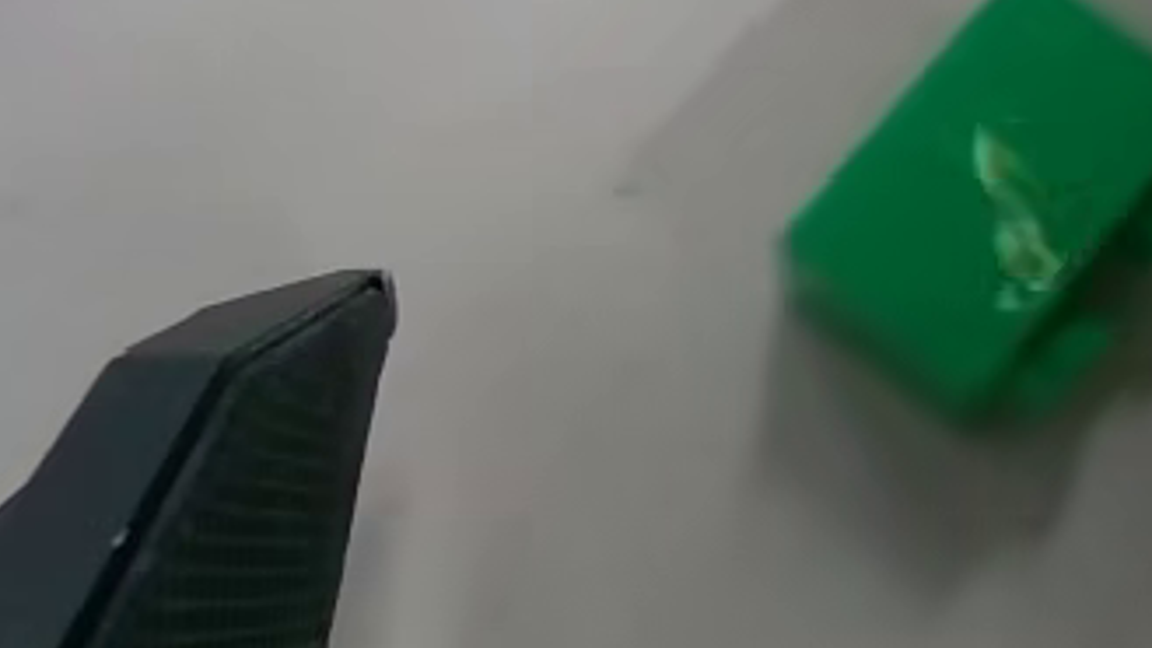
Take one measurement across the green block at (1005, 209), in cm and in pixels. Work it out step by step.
Real size ≈ 3.2 cm
Opposite edges: (888, 365), (1135, 38)
Size in pixels = sqrt((1135 - 888)^2 + (365 - 38)^2) = 410 px
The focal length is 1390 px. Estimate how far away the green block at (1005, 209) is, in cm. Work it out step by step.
Distance = focal length * real size / size in pixels = 1390 * 3.2 / 410 = 10.8 cm
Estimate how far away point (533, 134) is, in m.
0.13
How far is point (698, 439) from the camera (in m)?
0.12
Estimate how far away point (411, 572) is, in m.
0.12
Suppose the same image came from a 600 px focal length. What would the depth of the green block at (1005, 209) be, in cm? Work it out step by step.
Distance = focal length * real size / size in pixels = 600 * 3.2 / 410 = 4.7 cm
